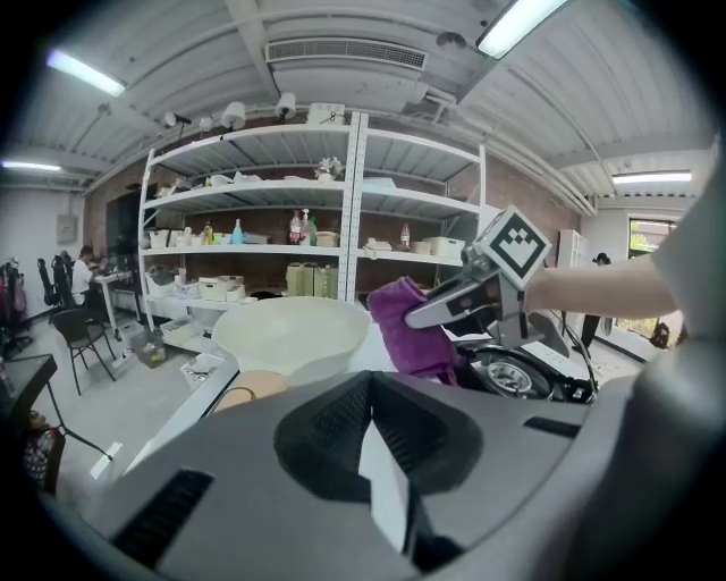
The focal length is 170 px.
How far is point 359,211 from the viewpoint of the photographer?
3.431ft

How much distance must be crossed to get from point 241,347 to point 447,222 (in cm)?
193.0

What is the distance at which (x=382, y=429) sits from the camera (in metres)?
0.090

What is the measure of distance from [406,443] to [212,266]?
7.659 feet

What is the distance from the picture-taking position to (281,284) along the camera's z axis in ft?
5.625

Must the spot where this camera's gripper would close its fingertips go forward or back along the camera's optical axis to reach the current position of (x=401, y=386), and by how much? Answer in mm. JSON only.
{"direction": "back", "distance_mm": 23}

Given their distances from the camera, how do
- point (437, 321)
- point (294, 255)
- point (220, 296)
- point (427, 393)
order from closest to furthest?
point (427, 393) → point (437, 321) → point (220, 296) → point (294, 255)

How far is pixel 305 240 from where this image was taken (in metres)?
1.125

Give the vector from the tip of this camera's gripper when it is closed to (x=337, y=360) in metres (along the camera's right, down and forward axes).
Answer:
(-0.051, 0.051, 0.131)

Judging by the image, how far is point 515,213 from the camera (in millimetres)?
140

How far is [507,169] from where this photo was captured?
5.659 feet

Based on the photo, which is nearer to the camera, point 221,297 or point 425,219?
point 221,297

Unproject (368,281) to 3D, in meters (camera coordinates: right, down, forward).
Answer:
(0.017, -0.083, 1.805)

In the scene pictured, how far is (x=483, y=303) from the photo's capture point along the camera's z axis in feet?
0.578

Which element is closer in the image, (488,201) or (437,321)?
(437,321)

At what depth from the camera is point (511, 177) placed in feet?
5.754

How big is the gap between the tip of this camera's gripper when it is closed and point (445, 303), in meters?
0.120

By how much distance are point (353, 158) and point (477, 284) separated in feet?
3.819

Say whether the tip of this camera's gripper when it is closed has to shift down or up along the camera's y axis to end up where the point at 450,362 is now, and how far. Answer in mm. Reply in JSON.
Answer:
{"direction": "down", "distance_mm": 45}

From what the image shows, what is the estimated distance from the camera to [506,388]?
0.164 meters

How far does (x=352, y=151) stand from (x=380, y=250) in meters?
0.686

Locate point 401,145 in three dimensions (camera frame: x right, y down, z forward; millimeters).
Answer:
(260, -1089, 1060)

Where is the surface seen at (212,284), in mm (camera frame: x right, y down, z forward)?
(-1144, -42, 1028)

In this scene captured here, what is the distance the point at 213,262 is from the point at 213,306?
0.886m

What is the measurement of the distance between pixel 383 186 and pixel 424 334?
1095mm

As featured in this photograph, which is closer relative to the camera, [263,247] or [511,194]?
[263,247]

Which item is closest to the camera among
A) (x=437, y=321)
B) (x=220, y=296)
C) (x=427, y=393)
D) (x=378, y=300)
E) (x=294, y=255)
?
(x=427, y=393)
